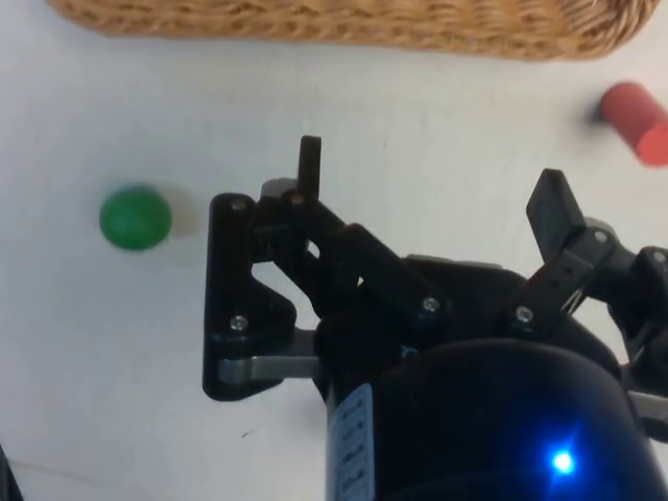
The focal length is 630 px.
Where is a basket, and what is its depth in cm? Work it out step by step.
Pixel: (508, 28)
Edges: (96, 29), (638, 29)
Span in the image = 638 - 96 = 542 px
Actual span ≈ 27.3 cm
Depth = focal length · actual span / span in the image = 630 · 27.3 / 542 = 31.7 cm
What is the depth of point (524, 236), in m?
0.457
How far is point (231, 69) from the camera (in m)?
0.375
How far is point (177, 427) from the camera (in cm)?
56.4
